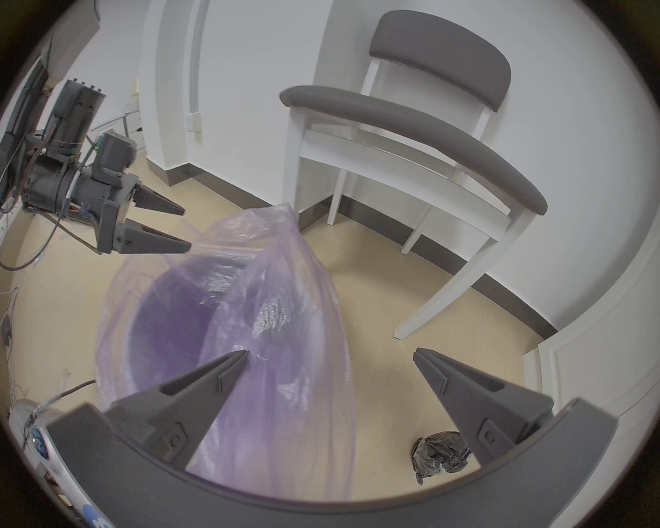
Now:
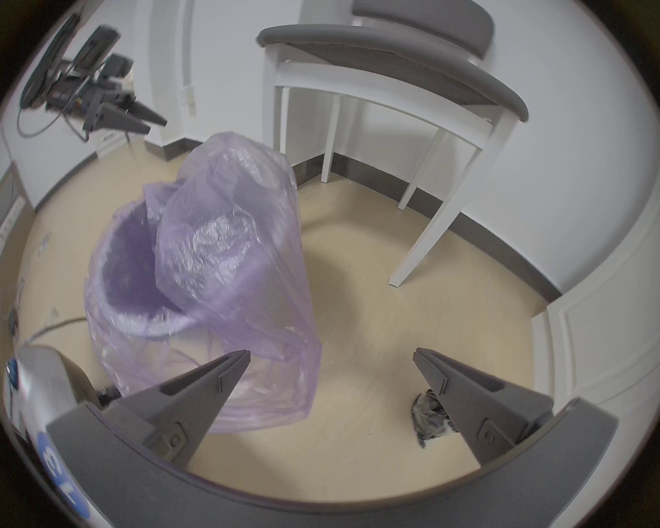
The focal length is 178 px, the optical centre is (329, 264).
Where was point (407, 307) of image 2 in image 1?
[409, 359]
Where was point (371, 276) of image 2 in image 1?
[377, 329]
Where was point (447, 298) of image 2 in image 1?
[446, 346]
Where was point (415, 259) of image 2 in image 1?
[421, 320]
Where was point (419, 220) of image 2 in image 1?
[422, 265]
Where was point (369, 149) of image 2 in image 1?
[376, 194]
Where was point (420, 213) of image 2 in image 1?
[423, 258]
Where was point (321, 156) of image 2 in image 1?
[329, 198]
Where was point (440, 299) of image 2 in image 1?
[440, 348]
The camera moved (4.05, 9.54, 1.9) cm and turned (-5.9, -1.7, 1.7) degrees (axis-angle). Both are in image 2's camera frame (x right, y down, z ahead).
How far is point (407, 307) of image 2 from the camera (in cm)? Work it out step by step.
Match in image 1: (409, 359)
Lens distortion: too large to triangulate
Depth by eye ≈ 41.1 cm
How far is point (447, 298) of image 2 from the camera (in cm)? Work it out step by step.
Match in image 1: (446, 346)
Lens distortion: too large to triangulate
Depth by eye ≈ 44.4 cm
